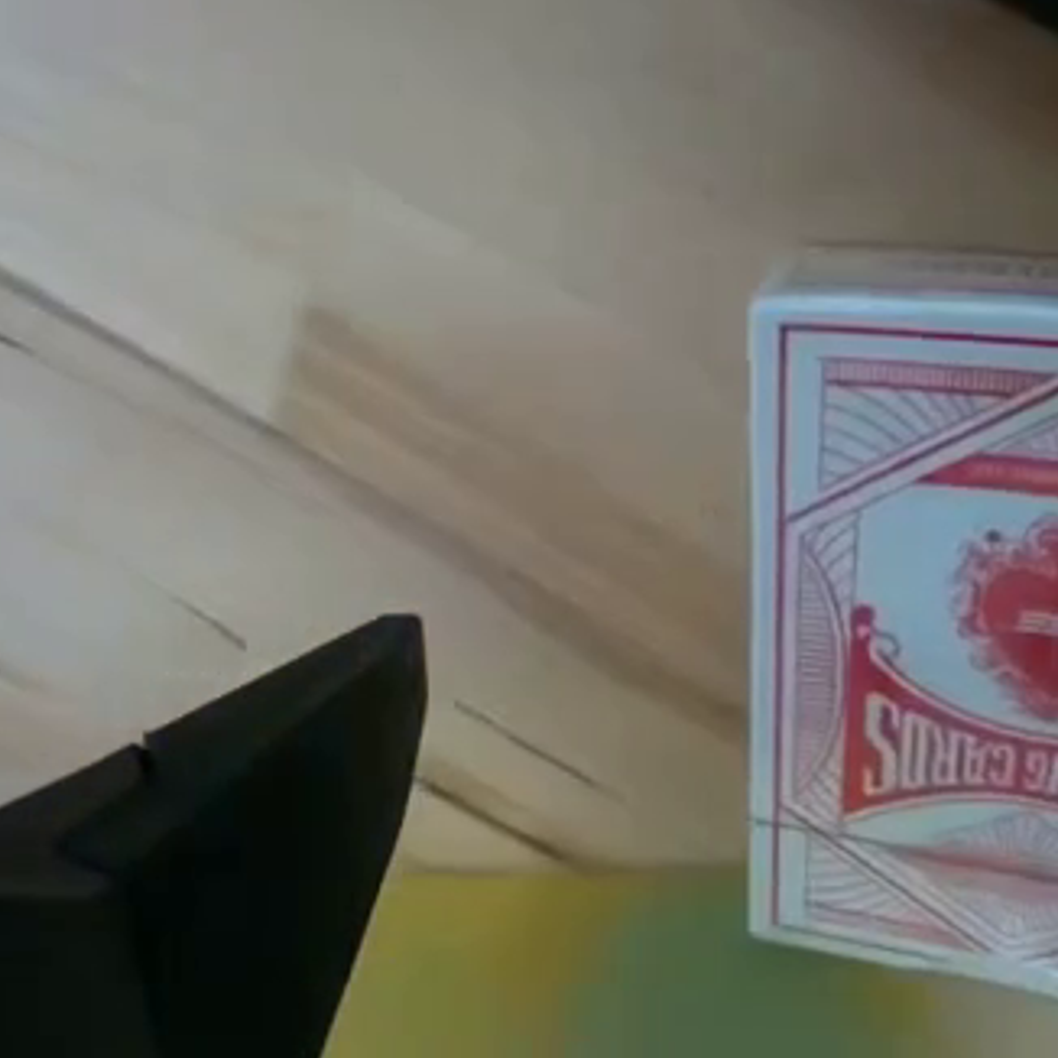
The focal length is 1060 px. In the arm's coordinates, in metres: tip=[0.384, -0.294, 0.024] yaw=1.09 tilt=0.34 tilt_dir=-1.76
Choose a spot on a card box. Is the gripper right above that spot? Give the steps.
Card box: at (1020, 608)
Where the gripper would land: (806, 575)
Error right in the image ≈ 0.024 m
Error up in the image ≈ 0.000 m
Image right, in the arm's axes = (cos(yaw), sin(yaw)) = (cos(1.09), sin(1.09)) = (0.462, 0.887)
Image up, in the arm's axes = (-sin(yaw), cos(yaw)) = (-0.887, 0.462)
Move = error right * image right + error up * image up = 0.024 * (0.462, 0.887) + 0.000 * (-0.887, 0.462) = (0.011, 0.021) m
New position = tip + move = (0.384, -0.294) + (0.011, 0.021) = (0.395, -0.273) m
Length of the move = sqrt(0.011^2 + 0.021^2) = 0.024 m
Lined up (within 0.02 m)? 0.024 >= 0.02, so no
